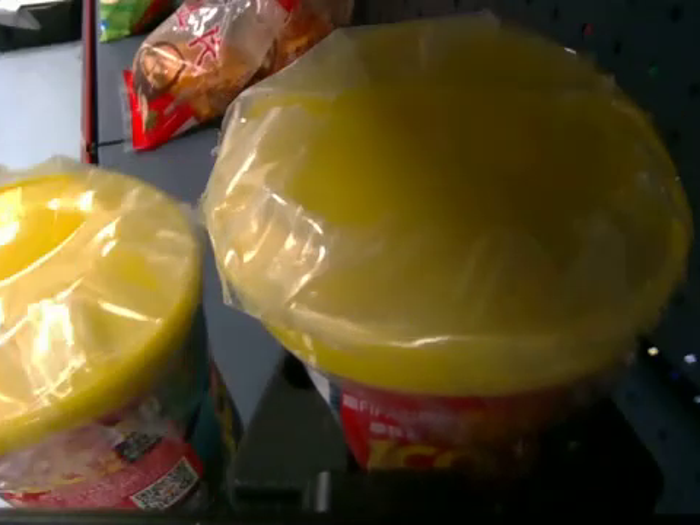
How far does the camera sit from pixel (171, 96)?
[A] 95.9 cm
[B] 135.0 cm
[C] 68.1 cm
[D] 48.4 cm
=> [D]
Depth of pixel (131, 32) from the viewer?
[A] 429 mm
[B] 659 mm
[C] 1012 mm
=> [B]
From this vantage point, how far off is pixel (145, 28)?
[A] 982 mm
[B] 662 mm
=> [B]
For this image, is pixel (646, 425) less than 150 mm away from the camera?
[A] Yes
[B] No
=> [B]
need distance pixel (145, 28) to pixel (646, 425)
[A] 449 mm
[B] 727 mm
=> [B]
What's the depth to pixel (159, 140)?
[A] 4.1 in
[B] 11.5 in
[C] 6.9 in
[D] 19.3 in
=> [D]
